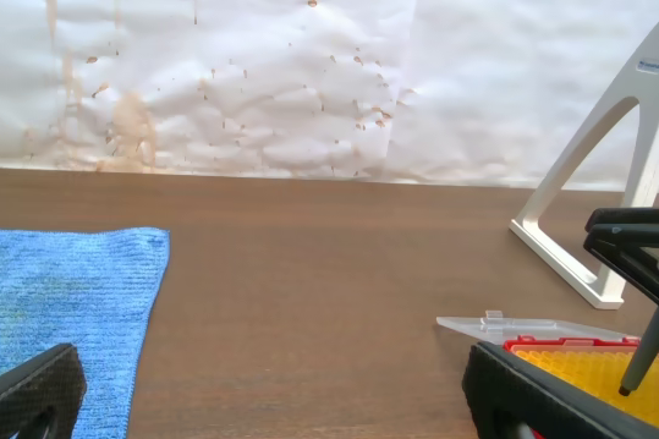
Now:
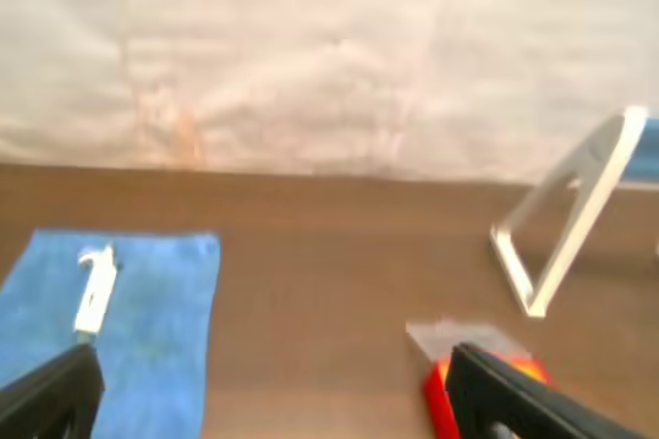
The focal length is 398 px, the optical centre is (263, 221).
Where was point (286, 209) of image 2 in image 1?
[260, 203]
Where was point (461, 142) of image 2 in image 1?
[457, 136]
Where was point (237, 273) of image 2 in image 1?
[194, 271]
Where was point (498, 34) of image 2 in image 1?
[489, 0]
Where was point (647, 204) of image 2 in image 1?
out of view
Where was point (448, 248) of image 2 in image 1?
[471, 242]
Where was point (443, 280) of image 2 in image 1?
[477, 275]
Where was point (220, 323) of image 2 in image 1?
[165, 336]
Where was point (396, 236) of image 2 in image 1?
[404, 230]
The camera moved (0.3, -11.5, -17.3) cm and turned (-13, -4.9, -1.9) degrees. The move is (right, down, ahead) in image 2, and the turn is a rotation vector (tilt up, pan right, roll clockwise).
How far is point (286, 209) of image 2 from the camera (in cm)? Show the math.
Same point in image 1: (260, 203)
Lens distortion: small
Corrected for the turn = (260, 203) rotated by (13, 4.9, 1.9) degrees = (297, 110)
Shift in y = 110 - 209 = -99 px
Pixels from centre = 110 - 221 = -111 px
Depth = (focal length * move down - pixels from centre * move ahead) / shift = (398 * (-11.5) - (-111) * (-17.3)) / (-99) = (-4577 - 1920.3) / (-99) = -6497.3 / (-99) = 65.6 cm
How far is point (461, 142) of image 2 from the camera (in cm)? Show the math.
Same point in image 1: (457, 136)
Lens distortion: small
Corrected for the turn = (457, 136) rotated by (13, 4.9, 1.9) degrees = (524, 36)
Shift in y = 36 - 142 = -106 px
Pixels from centre = 36 - 221 = -185 px
Depth = (focal length * move down - pixels from centre * move ahead) / shift = (398 * (-11.5) - (-185) * (-17.3)) / (-106) = (-4577 - 3200.5) / (-106) = -7777.5 / (-106) = 73.4 cm
